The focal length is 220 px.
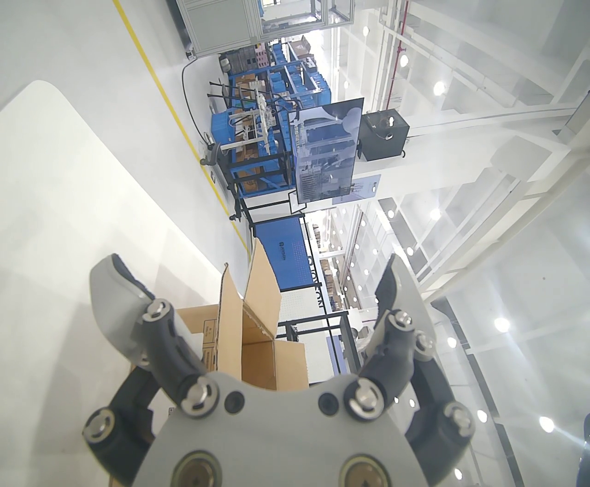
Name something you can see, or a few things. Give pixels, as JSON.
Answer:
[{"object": "cardboard box", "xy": [259, 323]}]

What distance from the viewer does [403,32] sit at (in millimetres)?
3869

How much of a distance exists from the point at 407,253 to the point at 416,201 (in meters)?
1.222

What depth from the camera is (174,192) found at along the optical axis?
69.41 inches

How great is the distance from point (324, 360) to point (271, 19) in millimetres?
4753

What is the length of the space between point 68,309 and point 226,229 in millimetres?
2759

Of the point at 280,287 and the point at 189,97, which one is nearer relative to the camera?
the point at 189,97

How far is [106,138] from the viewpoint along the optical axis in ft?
3.757

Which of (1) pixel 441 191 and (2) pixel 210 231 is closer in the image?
(2) pixel 210 231

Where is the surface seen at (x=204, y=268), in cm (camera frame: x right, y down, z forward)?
(-20.6, 5.6, 58.6)

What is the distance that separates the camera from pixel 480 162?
3.529 m

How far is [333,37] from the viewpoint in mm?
4841

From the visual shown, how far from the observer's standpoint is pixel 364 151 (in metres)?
3.437

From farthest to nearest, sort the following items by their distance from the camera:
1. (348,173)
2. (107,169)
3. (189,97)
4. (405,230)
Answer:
(405,230), (348,173), (189,97), (107,169)

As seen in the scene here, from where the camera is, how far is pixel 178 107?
2074 mm

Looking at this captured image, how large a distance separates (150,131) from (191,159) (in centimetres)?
60.6

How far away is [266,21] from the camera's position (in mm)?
2818

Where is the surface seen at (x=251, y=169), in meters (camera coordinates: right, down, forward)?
(-0.438, -1.138, 3.197)
